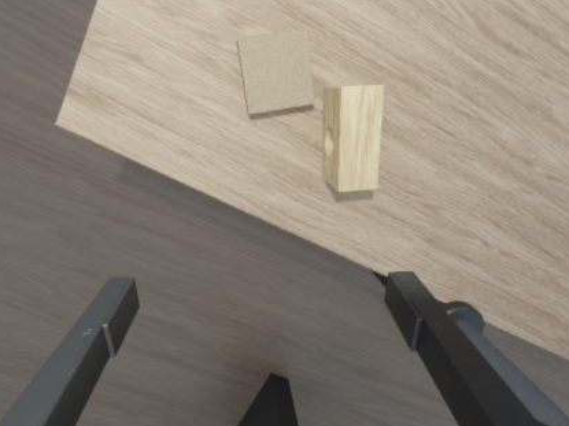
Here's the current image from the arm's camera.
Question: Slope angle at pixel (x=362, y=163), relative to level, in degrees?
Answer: 0

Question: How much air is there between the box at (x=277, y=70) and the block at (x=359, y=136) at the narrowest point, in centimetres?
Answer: 1.7

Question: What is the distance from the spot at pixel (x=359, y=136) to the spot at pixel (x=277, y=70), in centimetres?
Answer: 12.1

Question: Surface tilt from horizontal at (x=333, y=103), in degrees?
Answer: 89

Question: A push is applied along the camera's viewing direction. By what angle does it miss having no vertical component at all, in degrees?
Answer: 70

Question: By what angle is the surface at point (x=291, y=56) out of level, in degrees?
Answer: 0

